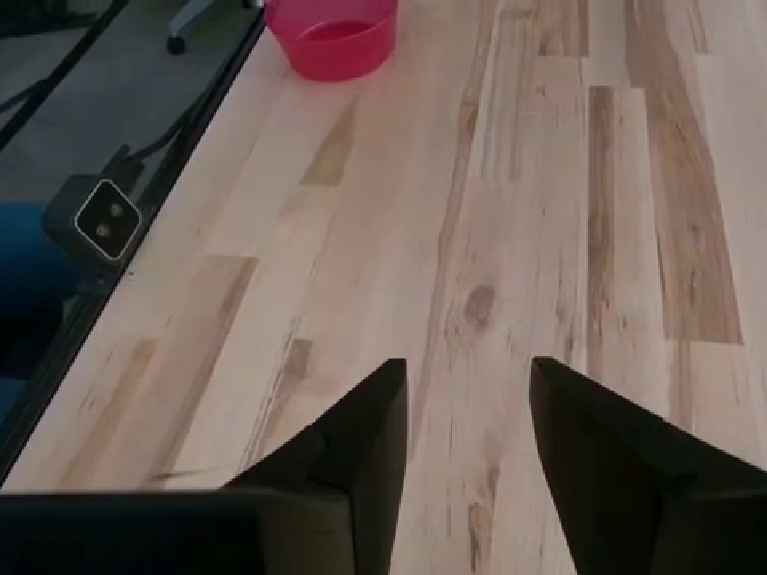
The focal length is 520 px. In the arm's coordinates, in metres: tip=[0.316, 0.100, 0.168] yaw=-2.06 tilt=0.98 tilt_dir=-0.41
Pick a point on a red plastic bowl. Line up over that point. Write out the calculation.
Red plastic bowl: at (358, 40)
Spot straight below the gripper: (491, 540)
Error right in the image ≈ -0.086 m
Error up in the image ≈ 0.378 m
Image right, in the arm's axes = (cos(yaw), sin(yaw)) = (cos(-2.06), sin(-2.06)) = (-0.470, -0.883)
Image up, in the arm's axes = (-sin(yaw), cos(yaw)) = (0.883, -0.470)
Move = error right × image right + error up × image up = -0.086 × (-0.470, -0.883) + 0.378 × (0.883, -0.470) = (0.374, -0.102) m
Goal = tip + move = (0.316, 0.100) + (0.374, -0.102) = (0.690, -0.002) m
Length of the move = √(0.374² + (-0.102)²) = 0.388 m
Lined up before moving (within 0.02 m)? 0.388 ≥ 0.02, so no
